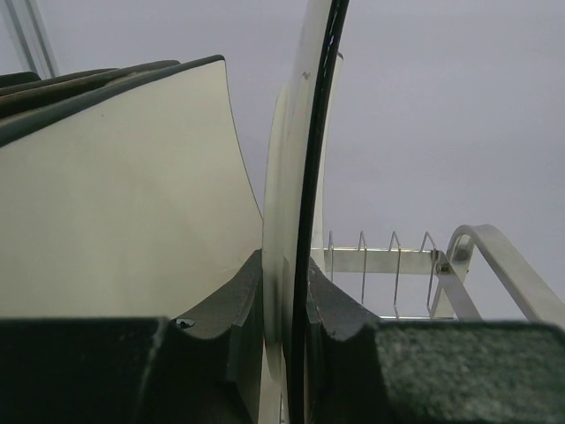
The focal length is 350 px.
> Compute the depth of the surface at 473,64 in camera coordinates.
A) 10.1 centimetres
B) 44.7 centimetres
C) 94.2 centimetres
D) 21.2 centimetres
B
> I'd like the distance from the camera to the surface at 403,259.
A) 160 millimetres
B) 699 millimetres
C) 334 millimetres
C
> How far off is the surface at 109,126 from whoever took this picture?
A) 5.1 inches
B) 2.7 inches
A
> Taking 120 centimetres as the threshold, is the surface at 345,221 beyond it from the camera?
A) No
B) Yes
A
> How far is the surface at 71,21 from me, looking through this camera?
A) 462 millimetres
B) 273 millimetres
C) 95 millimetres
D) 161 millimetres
A
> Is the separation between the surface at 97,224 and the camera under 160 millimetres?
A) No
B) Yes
B
